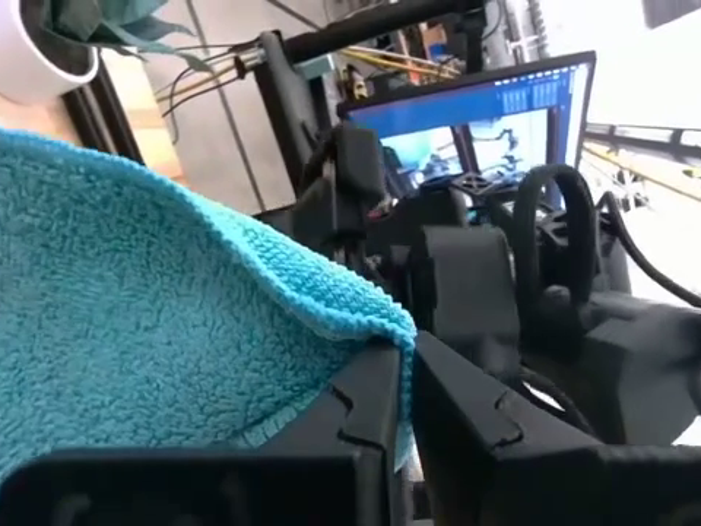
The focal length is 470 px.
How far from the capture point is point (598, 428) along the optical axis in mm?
189

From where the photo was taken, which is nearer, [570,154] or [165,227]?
[165,227]

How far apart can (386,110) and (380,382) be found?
2.631 feet

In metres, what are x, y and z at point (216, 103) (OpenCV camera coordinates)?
(-0.745, -0.893, 2.655)

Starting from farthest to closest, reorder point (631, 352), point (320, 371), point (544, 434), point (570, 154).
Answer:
point (570, 154), point (631, 352), point (320, 371), point (544, 434)

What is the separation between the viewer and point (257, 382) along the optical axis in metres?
0.113

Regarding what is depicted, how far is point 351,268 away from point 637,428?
137 millimetres

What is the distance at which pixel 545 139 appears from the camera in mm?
882

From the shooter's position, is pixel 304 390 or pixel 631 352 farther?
pixel 631 352

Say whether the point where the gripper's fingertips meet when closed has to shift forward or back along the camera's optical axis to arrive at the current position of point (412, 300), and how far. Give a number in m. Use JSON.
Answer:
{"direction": "forward", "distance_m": 0.100}

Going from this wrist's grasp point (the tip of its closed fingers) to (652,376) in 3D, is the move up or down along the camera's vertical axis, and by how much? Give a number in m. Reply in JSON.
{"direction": "down", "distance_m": 0.025}

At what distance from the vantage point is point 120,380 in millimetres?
120

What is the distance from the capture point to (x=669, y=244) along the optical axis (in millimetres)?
3828

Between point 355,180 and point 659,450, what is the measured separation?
199mm

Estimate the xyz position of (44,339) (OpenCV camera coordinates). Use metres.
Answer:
(-0.080, 0.020, 0.124)

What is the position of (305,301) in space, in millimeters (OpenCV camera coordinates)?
(-10, 8, 103)

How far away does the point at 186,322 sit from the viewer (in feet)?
0.395

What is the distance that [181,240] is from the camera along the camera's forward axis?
123mm

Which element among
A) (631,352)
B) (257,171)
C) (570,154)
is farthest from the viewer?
(257,171)

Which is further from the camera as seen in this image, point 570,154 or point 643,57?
point 643,57

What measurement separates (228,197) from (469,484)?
8.531 feet

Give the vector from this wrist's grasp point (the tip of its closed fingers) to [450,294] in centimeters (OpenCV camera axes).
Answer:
(2.6, -0.8, 6.9)

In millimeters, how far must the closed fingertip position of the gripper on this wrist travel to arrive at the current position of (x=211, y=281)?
51

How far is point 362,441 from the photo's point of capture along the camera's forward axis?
0.059 metres

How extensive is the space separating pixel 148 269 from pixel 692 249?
445.1cm

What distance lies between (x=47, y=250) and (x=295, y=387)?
7.6 cm

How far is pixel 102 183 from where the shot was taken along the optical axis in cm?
12.2
